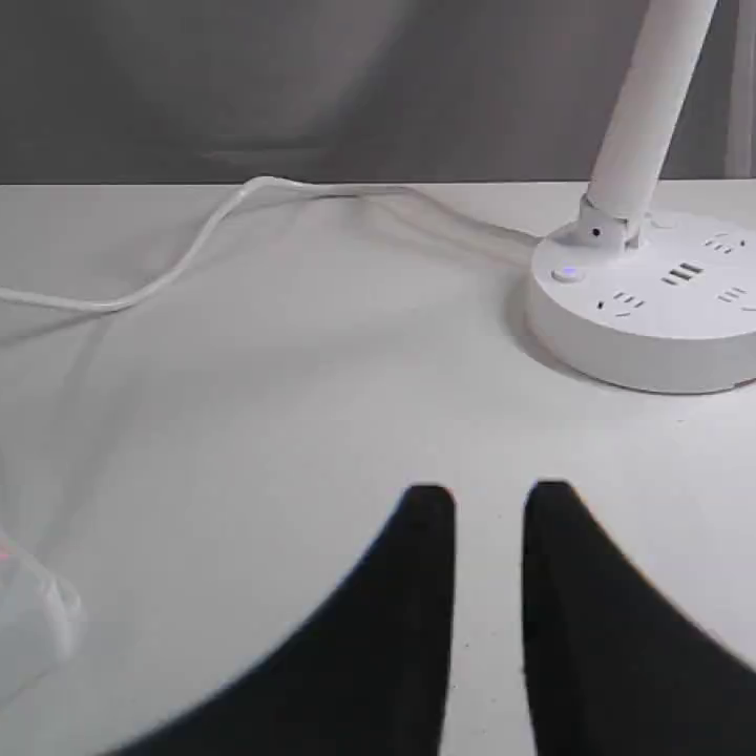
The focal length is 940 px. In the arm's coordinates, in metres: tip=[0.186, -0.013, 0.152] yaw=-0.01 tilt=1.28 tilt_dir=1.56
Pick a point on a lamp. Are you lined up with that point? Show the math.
Lamp: at (666, 298)
Going straight down, the gripper lands: below the image
Gap right in the image ~ 0.098 m
Gap up in the image ~ 0.304 m
Image right, in the arm's axes = (cos(yaw), sin(yaw)) = (cos(-0.01), sin(-0.01)) = (1.000, -0.010)
Image up, in the arm's axes = (-sin(yaw), cos(yaw)) = (0.010, 1.000)
Move = gap right * image right + gap up * image up = 0.098 * (1.000, -0.010) + 0.304 * (0.010, 1.000) = (0.101, 0.303) m
New position = tip + move = (0.186, -0.013) + (0.101, 0.303) = (0.287, 0.290) m
Length of the move = sqrt(0.101**2 + 0.303**2) = 0.319 m
Lined up (within 0.02 m)? 0.319 >= 0.02, so no
